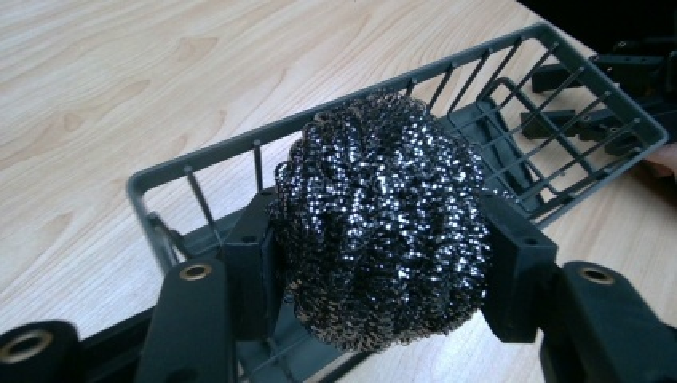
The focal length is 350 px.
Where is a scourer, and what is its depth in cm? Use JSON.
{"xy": [379, 227], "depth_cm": 7.1}
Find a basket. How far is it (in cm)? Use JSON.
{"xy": [553, 157], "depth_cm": 29.7}
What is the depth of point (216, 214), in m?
0.22
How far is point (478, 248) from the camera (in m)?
0.08
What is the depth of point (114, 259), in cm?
19.9
